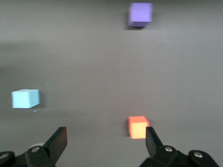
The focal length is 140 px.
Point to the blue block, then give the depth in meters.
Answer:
[25,99], 0.481 meters

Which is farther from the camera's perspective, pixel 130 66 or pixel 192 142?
pixel 192 142

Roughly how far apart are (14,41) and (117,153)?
611 millimetres

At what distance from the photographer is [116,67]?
52.8 cm

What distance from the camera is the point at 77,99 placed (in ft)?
1.782

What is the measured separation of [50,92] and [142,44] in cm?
40.8

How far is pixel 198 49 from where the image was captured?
0.520 m

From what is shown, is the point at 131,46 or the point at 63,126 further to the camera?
the point at 63,126

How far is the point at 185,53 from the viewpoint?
52.2cm

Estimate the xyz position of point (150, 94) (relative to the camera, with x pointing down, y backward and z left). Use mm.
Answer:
(41, -541, -152)

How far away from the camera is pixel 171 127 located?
0.560 meters

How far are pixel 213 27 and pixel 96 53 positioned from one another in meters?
0.459

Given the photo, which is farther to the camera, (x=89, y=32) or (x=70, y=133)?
(x=70, y=133)

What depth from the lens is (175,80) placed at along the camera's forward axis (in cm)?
53.5

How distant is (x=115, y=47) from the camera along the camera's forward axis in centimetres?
51.8

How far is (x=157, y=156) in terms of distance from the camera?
9.6 cm

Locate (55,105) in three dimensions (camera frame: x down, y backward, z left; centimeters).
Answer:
(8.9, -54.7, 23.3)

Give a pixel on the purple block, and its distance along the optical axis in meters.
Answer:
[140,14], 0.448 meters

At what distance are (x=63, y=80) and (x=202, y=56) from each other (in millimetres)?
557

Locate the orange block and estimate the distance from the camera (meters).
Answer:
(138,127), 0.502 meters
